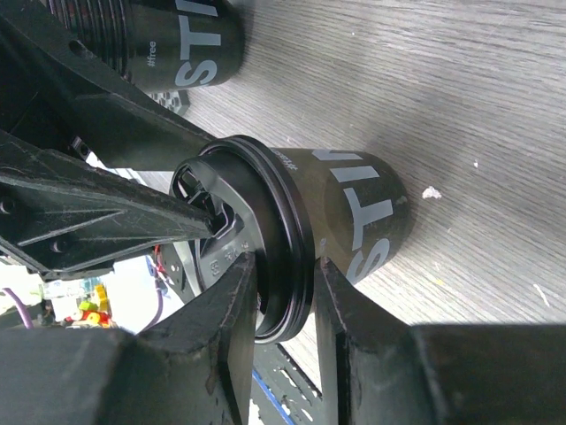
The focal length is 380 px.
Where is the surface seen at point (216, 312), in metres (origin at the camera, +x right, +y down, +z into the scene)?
(-0.015, 0.023, 0.088)

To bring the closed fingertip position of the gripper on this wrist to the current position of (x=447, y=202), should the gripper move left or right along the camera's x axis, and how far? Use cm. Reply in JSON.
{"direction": "right", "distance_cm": 7.8}

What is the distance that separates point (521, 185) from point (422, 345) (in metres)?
0.147

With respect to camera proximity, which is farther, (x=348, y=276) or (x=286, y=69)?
(x=286, y=69)

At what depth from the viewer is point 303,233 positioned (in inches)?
5.18

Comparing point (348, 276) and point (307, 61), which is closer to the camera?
point (348, 276)

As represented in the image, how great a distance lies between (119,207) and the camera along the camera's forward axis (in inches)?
6.10

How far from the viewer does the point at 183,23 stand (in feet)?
0.818

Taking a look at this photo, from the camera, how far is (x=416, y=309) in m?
0.208

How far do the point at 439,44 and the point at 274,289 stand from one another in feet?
0.433

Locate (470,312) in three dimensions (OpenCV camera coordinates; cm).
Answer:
(9.2, 4.9, 18.2)

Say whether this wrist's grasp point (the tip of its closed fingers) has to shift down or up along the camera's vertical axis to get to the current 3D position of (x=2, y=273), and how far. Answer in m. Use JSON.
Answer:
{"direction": "down", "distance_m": 0.045}

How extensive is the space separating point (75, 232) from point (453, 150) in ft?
0.579

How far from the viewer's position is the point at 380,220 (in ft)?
0.569

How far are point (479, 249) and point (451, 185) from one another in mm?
32

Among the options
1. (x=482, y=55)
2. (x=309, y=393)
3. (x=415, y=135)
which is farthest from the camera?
(x=309, y=393)

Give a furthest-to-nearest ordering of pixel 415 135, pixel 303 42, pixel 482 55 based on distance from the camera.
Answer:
pixel 303 42 > pixel 415 135 > pixel 482 55

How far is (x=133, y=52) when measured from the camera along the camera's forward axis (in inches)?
9.20

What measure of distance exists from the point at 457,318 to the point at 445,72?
0.391 ft

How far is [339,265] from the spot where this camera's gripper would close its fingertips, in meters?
0.021

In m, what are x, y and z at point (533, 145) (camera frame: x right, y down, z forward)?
(0.099, -0.026, 0.148)

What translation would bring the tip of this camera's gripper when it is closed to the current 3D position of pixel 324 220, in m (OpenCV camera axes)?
(0.014, -0.017, -0.004)

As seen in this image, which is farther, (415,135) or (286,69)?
(286,69)

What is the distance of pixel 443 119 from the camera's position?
176 millimetres

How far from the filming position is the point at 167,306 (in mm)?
567

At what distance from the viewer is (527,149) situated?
0.490ft

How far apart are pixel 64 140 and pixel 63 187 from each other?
0.200 ft
